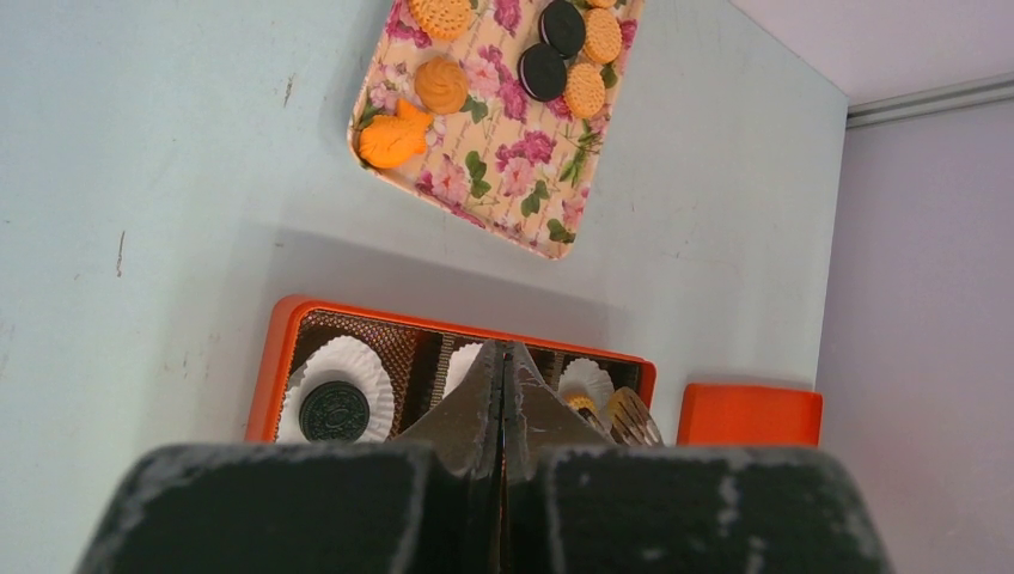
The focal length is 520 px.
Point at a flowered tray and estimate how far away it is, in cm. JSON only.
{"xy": [508, 162], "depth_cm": 42.7}
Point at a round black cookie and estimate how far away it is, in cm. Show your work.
Location: (336, 407)
Opposite edges: (300, 411), (368, 411)
Apparent span = 368 - 300 = 68 px
Physical span ~ 4.5 cm
Depth = focal length * physical span / apparent span = 520 * 4.5 / 68 = 34.4 cm
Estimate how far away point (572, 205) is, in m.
0.463
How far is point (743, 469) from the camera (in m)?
0.033
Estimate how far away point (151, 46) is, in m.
0.288
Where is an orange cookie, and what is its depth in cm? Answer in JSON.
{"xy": [603, 42], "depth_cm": 46.7}
